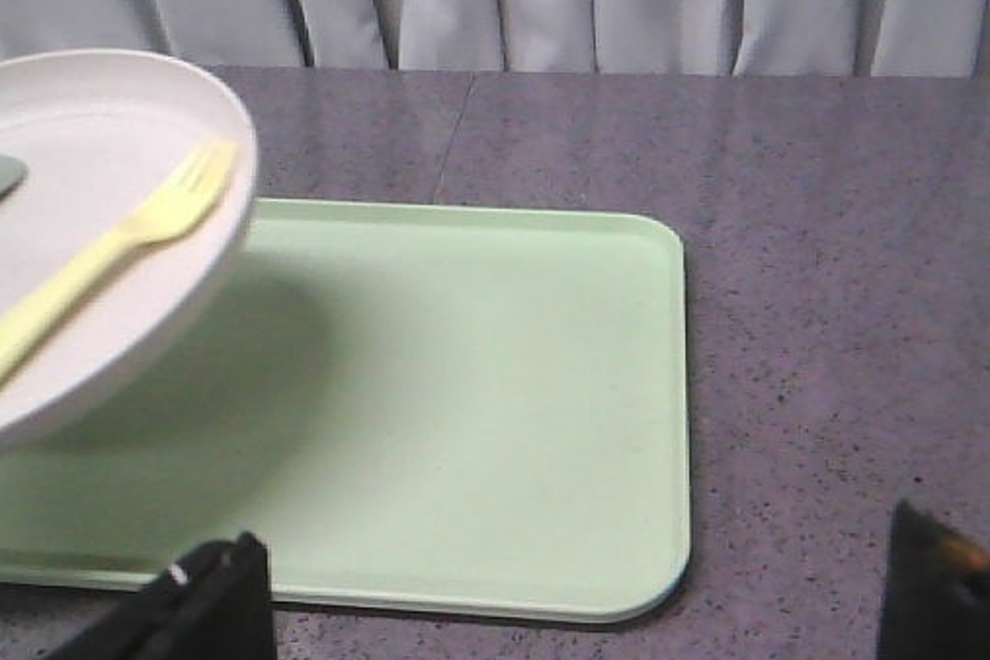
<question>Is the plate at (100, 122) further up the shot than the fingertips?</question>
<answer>yes</answer>
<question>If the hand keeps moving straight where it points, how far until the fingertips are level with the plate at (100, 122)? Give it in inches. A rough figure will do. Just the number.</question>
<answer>14</answer>
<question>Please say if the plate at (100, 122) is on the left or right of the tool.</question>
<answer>left</answer>
